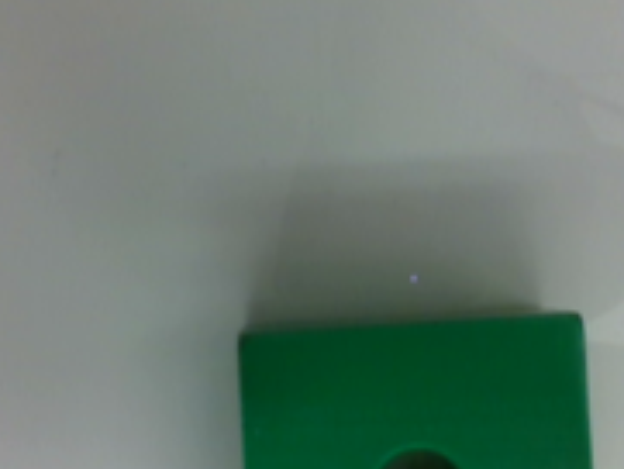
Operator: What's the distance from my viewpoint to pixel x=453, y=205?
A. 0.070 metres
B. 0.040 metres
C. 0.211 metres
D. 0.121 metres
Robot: C.
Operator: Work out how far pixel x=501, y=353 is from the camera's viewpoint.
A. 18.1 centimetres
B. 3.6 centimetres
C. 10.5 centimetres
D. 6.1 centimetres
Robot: A.
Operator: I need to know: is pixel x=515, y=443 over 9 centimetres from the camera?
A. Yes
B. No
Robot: A.
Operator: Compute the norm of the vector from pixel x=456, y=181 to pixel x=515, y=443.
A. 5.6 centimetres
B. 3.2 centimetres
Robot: A.
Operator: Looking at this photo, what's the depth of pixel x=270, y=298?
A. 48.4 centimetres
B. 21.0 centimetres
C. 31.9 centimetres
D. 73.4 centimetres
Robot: B.
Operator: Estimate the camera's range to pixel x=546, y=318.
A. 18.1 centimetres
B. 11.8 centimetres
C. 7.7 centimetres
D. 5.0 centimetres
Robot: A.
